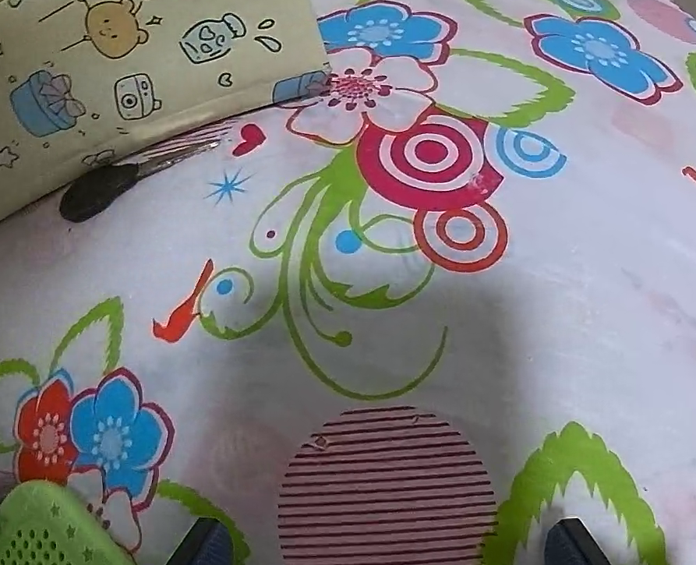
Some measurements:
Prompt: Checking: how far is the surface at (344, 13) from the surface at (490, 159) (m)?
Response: 0.138 meters

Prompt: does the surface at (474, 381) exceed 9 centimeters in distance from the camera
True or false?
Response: true

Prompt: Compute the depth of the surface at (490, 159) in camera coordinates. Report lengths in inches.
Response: 6.5 inches

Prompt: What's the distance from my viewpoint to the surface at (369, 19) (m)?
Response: 0.230 meters

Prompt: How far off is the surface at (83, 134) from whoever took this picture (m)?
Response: 0.173 meters

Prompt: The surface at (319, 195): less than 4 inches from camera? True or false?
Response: false

